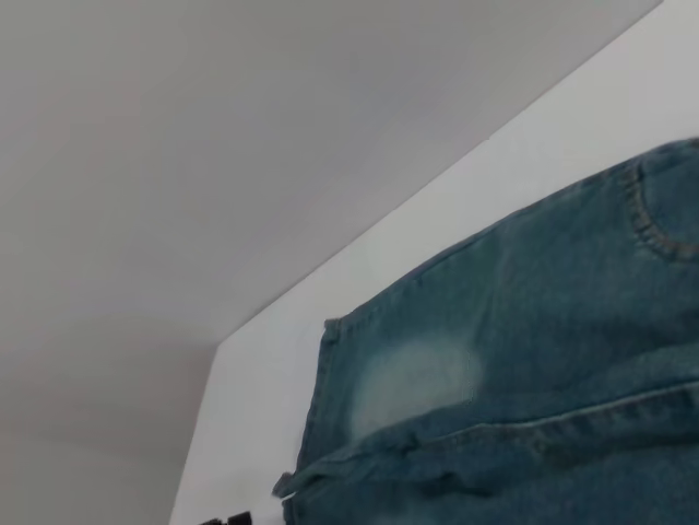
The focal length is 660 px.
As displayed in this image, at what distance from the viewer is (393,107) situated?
1.702 feet

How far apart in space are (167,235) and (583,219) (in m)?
0.48

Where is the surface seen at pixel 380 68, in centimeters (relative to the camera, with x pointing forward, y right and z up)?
(48.4, 1.7, 14.3)

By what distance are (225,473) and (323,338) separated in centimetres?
25.6

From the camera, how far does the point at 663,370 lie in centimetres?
27.3

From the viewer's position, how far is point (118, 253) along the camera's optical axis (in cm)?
77.0

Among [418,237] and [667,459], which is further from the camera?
[418,237]

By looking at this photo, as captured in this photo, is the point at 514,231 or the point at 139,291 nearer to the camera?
the point at 514,231

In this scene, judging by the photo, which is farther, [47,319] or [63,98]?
[47,319]

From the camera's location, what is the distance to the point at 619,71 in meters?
0.42

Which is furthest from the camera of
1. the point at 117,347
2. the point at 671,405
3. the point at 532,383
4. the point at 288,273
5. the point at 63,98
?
the point at 117,347

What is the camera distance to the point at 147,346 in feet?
3.35

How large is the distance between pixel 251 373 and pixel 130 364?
0.36 metres

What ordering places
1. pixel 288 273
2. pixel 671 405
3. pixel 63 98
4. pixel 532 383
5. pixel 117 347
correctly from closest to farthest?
pixel 671 405
pixel 532 383
pixel 63 98
pixel 288 273
pixel 117 347

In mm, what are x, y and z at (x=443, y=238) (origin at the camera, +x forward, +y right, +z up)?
(540, 71, 21)

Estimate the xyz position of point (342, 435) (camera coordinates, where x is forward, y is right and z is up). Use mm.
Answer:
(561, -12, -145)

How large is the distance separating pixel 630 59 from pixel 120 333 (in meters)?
0.80

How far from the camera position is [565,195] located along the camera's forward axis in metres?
0.41

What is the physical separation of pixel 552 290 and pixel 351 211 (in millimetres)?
297

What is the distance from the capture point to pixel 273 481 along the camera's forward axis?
0.66 meters

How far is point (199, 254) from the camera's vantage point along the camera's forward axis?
75.4 cm

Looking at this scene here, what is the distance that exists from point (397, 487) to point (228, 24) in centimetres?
33.6

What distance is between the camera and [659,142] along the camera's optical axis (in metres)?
0.37
